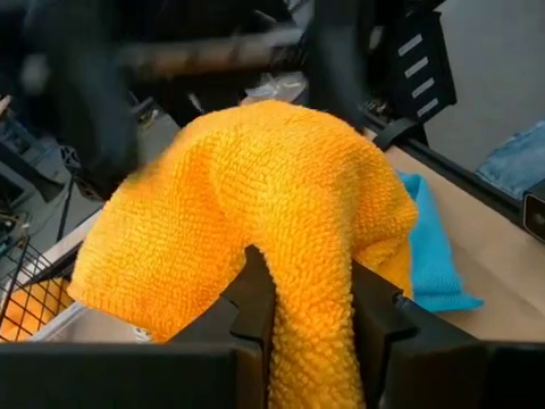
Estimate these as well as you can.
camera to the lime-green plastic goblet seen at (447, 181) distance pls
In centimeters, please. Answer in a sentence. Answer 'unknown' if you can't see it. unknown
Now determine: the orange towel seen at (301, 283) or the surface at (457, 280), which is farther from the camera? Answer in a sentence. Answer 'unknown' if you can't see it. I'd go with the surface at (457, 280).
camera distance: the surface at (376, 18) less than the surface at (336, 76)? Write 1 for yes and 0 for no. 0
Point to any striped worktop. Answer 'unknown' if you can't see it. unknown
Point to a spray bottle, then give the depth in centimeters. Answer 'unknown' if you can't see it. unknown
